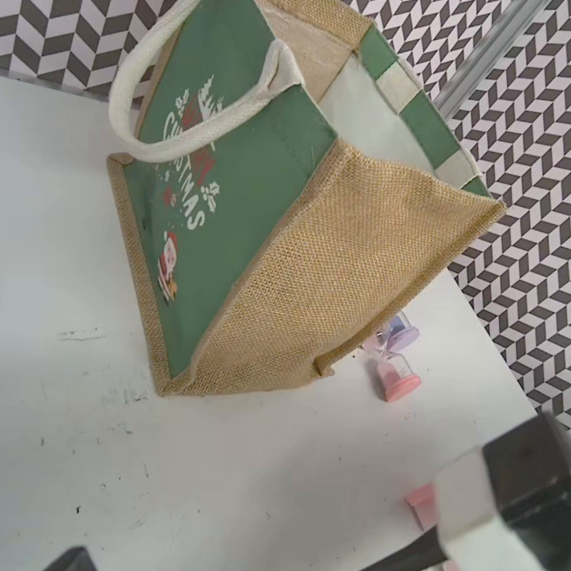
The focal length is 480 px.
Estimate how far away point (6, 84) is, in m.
0.452
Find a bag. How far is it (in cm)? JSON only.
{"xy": [301, 194], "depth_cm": 26.6}
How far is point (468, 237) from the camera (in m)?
0.371
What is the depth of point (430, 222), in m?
0.334
